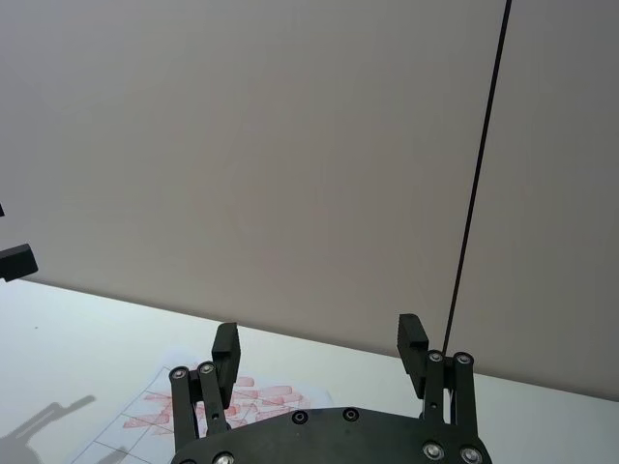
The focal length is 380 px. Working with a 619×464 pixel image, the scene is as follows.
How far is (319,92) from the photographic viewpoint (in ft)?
1.24

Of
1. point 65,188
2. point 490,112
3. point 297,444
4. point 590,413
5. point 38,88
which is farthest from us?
point 65,188

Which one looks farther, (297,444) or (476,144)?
(476,144)

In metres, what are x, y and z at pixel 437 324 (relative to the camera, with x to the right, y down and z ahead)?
(0.149, 0.106, 0.435)

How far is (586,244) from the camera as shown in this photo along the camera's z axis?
0.36 meters

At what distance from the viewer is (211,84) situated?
1.341 ft

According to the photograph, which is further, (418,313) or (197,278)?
(197,278)

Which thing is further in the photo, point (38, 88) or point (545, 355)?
point (38, 88)

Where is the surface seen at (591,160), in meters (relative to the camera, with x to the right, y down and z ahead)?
(0.248, -0.062, 0.330)

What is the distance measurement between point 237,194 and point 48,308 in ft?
1.09

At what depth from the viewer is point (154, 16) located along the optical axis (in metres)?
0.40

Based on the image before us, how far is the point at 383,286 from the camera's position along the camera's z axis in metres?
0.44

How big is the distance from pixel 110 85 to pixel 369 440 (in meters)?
0.48

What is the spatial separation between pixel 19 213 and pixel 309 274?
0.46 meters

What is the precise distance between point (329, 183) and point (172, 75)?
0.21 m

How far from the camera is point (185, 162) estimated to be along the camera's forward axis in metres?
0.46

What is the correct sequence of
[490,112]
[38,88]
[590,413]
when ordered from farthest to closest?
1. [38,88]
2. [590,413]
3. [490,112]

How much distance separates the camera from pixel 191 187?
466 millimetres

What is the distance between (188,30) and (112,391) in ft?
1.28

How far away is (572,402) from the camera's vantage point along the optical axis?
15.69 inches

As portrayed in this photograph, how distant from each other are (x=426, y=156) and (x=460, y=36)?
0.11m

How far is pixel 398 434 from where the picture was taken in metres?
0.10

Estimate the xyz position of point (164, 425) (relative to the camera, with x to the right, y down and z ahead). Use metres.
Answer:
(-0.139, 0.189, 0.368)
